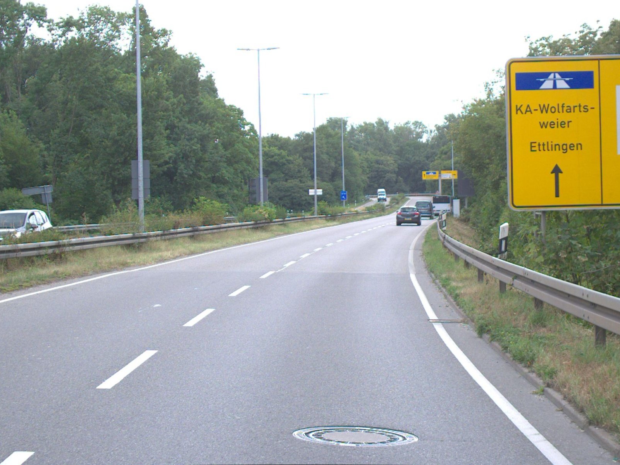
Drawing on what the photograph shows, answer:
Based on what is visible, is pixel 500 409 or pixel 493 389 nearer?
pixel 500 409

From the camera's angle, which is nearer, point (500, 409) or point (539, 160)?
point (500, 409)

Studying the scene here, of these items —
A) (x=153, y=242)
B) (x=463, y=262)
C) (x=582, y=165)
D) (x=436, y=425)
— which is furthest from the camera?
(x=153, y=242)

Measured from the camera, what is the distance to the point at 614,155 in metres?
19.7

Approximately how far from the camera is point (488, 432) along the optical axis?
9571 millimetres

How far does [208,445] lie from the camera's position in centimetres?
885

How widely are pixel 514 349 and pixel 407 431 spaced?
4.69 metres

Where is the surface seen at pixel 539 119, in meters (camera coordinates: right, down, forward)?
(3.41, -1.67, 19.80)

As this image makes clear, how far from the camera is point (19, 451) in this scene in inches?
331

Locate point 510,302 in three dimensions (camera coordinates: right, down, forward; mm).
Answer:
(2932, 1020, 19508)

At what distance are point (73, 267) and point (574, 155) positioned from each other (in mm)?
13171

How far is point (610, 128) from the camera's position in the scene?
1973 cm

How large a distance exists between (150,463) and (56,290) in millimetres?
16568

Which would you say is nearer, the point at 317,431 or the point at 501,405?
the point at 317,431

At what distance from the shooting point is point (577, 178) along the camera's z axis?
64.9ft

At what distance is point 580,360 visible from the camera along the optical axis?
12292mm

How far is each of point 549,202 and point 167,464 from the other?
1264 centimetres

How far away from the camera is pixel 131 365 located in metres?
13.0

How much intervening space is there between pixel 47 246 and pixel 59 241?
1.00m

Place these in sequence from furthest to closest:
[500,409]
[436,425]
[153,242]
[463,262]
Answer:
[153,242] > [463,262] > [500,409] > [436,425]

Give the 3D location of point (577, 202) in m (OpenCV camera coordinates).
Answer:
(3.98, -0.44, 19.78)

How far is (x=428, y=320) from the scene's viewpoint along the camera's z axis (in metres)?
19.3

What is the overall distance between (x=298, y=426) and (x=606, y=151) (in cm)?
1144
